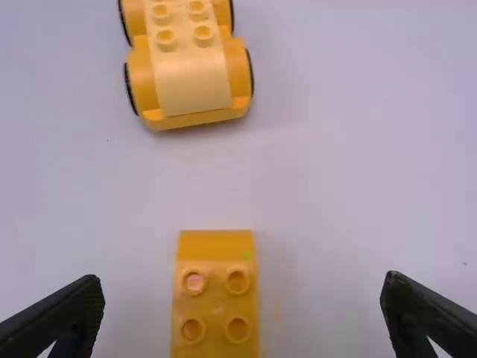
Input: Please give the three-axis offset from the jaws to the paler yellow block at (214, 303). (Unit: mm) Roughly is fine. Use a full sentence.
Output: Your fingertips get to the paler yellow block at (214, 303) if you move the hand 9 mm left, 10 mm down and 3 mm forward.
